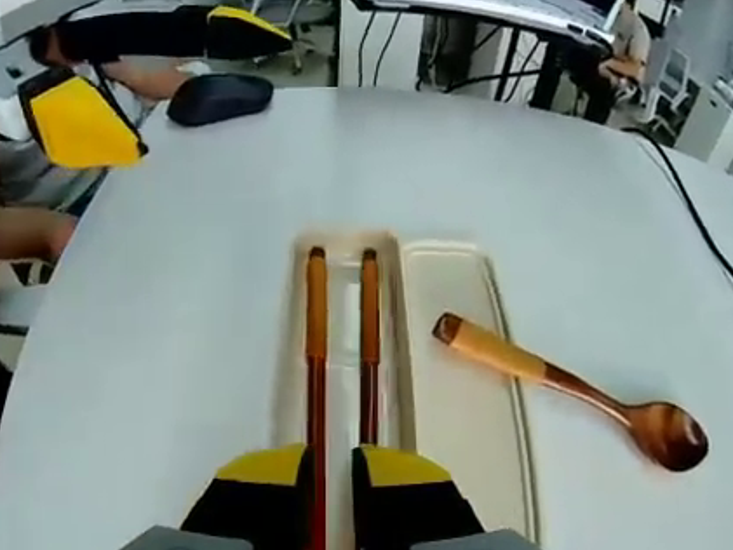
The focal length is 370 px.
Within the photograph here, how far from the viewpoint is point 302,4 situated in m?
1.850

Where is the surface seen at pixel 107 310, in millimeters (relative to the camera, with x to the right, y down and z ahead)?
(-136, 19, 158)

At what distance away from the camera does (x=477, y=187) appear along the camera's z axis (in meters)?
0.247

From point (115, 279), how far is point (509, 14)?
1.156ft

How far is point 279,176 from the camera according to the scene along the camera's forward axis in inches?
9.24

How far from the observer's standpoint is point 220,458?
0.406 feet

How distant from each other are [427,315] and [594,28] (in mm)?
325

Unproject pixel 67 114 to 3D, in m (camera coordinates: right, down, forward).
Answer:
(-0.092, -0.052, 0.077)

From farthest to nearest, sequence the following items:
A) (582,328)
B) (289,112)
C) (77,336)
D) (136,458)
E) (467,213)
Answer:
(289,112)
(467,213)
(582,328)
(77,336)
(136,458)

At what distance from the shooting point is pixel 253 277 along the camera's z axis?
0.181 metres

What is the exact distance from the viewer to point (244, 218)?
0.207 meters

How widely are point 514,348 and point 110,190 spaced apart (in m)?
0.279

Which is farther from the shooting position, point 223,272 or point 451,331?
point 223,272

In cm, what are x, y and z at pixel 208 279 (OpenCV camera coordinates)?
(-8.2, 0.2, 17.8)

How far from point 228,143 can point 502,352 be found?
24.0cm

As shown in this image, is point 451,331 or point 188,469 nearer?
point 188,469

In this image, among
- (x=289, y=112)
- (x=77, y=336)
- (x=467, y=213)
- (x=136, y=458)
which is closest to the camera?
(x=136, y=458)

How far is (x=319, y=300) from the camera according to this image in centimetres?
16.7

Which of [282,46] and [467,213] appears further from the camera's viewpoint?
[467,213]

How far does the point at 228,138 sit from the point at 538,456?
29.4 cm

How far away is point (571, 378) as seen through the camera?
149 millimetres

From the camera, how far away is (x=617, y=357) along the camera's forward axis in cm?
16.8

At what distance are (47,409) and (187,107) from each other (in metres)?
0.256
